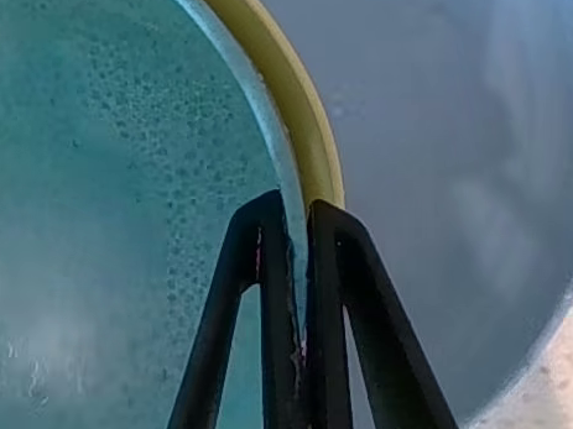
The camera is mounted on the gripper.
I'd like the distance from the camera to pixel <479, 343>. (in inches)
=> 8.8
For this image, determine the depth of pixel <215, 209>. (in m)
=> 0.167
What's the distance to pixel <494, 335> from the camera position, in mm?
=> 223
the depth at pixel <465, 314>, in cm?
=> 22.3
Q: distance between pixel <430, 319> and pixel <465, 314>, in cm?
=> 1.0
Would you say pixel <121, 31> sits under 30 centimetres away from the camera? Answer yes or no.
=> yes
